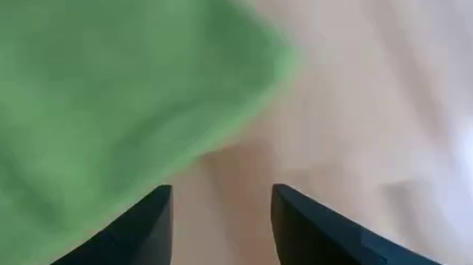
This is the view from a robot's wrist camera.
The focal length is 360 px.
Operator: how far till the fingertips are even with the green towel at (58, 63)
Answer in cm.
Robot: ~8.3cm
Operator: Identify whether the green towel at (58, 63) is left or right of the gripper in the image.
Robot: left
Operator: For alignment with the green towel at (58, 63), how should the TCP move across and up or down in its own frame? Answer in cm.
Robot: 7.6cm to the left, 2.9cm up
